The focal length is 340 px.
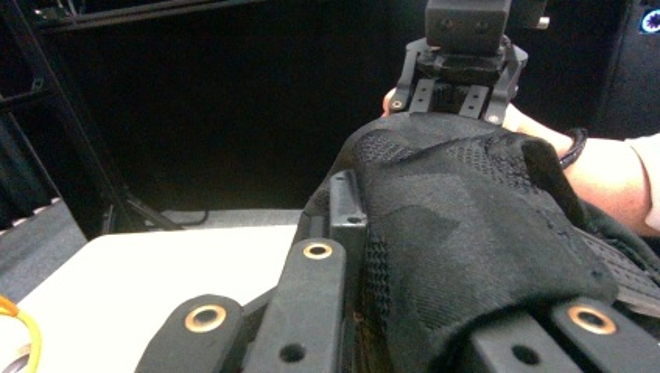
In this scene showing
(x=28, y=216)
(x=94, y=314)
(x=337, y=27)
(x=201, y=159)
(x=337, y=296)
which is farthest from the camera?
(x=28, y=216)

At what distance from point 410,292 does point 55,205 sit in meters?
2.859

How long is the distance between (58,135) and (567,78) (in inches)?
66.77

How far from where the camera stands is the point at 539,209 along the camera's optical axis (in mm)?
74

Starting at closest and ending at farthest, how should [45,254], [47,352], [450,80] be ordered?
[450,80], [47,352], [45,254]

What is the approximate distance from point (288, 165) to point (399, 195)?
1.252 meters

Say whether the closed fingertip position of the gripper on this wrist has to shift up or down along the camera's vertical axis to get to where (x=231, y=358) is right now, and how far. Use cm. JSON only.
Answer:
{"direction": "down", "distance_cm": 2.0}

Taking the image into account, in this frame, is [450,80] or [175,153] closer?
[450,80]

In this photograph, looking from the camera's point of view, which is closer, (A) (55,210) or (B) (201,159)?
(B) (201,159)

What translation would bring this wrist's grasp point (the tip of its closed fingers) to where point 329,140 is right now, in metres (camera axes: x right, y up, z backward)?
(-0.014, 0.177, -1.127)

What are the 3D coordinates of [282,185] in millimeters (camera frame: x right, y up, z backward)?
(-193, 5, -1368)

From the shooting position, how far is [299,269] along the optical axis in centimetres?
6.7

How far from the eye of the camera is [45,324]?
17.36 inches

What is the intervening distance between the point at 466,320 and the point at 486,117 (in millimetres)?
155

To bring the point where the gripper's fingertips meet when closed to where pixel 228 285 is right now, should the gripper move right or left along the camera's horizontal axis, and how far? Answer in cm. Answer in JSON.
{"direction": "left", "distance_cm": 14.9}

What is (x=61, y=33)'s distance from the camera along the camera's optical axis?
1.102 metres

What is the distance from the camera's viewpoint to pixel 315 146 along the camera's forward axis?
126.3 cm

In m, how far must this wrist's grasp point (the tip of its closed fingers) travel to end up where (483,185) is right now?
0.045

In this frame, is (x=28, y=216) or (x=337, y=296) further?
(x=28, y=216)

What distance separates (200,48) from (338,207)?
122.9 cm

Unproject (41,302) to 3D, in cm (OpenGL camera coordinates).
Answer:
(-41.3, -16.5, -47.9)

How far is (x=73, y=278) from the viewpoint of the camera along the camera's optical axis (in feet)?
1.698

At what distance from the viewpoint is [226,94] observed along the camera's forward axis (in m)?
1.203

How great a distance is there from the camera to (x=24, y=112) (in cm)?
113.4

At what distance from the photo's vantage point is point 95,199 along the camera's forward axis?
1.410m

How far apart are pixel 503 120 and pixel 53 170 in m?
1.554

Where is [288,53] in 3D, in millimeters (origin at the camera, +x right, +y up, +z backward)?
(-136, 437, -1103)
